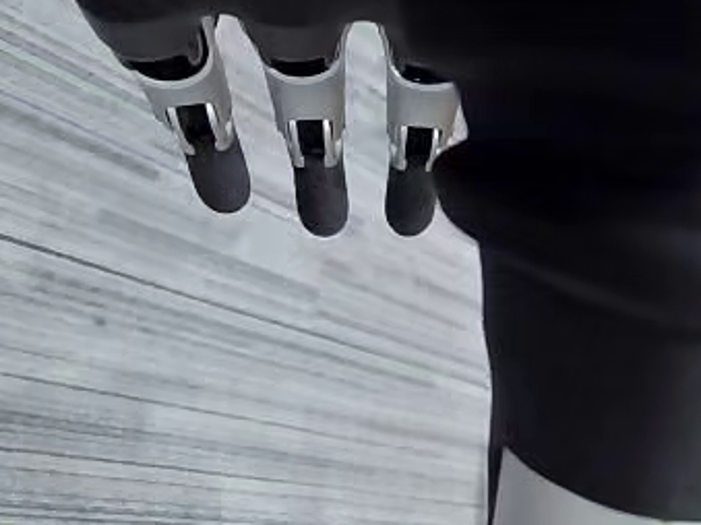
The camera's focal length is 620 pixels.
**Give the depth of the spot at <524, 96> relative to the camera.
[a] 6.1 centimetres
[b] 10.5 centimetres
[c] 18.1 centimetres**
a

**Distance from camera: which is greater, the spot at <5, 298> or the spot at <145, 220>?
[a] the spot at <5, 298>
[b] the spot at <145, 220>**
b

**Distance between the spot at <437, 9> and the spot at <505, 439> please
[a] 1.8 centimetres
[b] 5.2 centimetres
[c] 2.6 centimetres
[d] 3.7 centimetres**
b

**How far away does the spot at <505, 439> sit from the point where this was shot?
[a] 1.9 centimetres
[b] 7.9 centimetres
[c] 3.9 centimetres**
b

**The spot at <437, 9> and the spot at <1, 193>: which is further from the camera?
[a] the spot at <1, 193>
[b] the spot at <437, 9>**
a

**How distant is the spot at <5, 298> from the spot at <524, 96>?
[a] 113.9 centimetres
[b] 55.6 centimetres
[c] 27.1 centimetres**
b

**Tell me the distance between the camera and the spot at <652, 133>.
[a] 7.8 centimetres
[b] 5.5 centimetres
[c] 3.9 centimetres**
b

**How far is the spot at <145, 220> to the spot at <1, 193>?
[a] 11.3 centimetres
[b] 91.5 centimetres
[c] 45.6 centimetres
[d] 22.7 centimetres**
a

